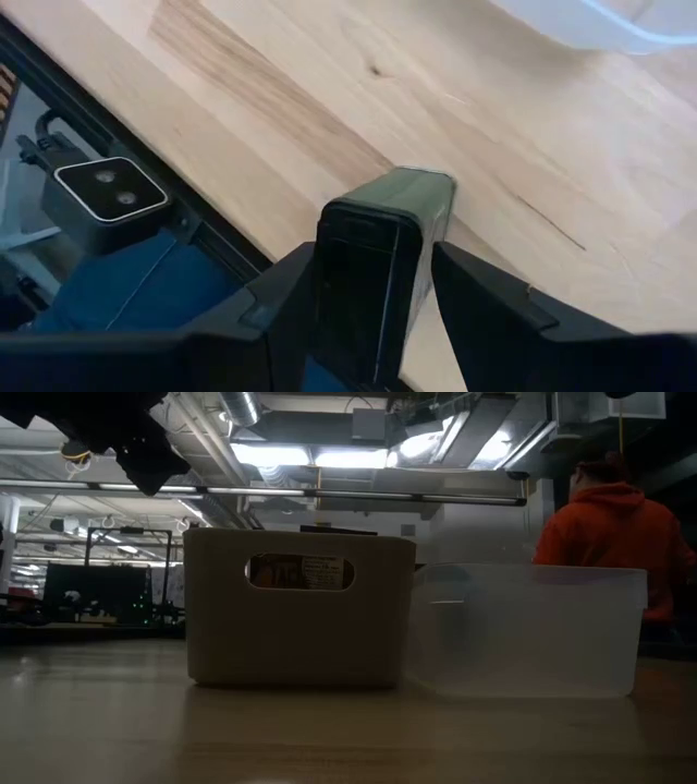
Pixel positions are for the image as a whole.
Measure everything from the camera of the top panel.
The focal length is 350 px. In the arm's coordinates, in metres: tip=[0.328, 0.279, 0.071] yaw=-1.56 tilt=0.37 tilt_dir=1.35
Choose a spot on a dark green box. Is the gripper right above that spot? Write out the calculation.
Dark green box: at (381, 261)
Spot straight below the gripper: (381, 257)
Error right in the picture ≈ 0.001 m
Error up in the picture ≈ 0.001 m
Picture right, in the arm's axes = (cos(yaw), sin(yaw)) = (cos(-1.56), sin(-1.56)) = (0.011, -1.000)
Picture up, in the arm's axes = (-sin(yaw), cos(yaw)) = (1.000, 0.011)
Move = error right × picture right + error up × picture up = 0.001 × (0.011, -1.000) + 0.001 × (1.000, 0.011) = (0.001, -0.001) m
New position = tip + move = (0.328, 0.279) + (0.001, -0.001) = (0.329, 0.278) m
Length of the move = √(0.001² + (-0.001)²) = 0.001 m
Lined up (within 0.02 m)? 0.001 < 0.02, so yes
